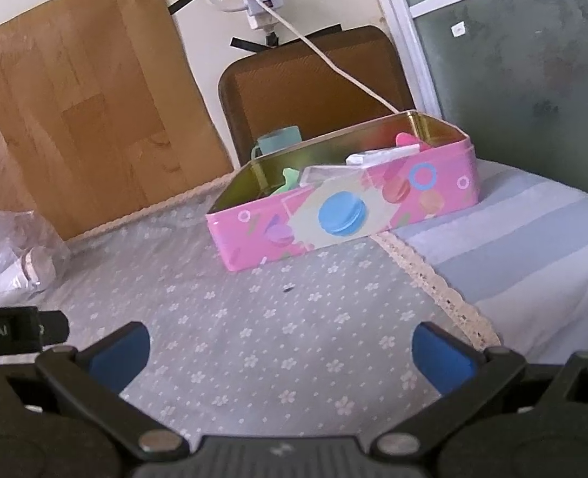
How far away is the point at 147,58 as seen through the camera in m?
0.65

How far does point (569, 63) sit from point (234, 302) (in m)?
0.47

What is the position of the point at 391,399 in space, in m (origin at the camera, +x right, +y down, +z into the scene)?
(0.057, 0.093, 0.213)

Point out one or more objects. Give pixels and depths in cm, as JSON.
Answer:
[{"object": "striped cloth", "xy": [547, 256], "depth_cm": 26.9}, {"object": "pink tin box", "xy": [342, 213], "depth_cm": 39.4}, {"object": "white container", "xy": [7, 283], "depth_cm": 61.7}]

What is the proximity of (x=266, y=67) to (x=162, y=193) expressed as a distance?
0.32 m

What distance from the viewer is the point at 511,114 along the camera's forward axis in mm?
513

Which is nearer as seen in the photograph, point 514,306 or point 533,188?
point 514,306

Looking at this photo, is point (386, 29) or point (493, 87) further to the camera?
point (386, 29)

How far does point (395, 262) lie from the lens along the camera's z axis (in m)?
0.34

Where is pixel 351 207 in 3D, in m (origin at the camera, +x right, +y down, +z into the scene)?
(0.057, -0.031, 0.391)

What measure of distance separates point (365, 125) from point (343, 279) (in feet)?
1.28

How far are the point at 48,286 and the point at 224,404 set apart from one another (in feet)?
1.85

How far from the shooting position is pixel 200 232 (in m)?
0.63

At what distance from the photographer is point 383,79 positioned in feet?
2.42

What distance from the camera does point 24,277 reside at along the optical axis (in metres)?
0.62

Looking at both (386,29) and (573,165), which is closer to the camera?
(573,165)

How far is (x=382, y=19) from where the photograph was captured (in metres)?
0.72

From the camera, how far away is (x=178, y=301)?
1.325ft
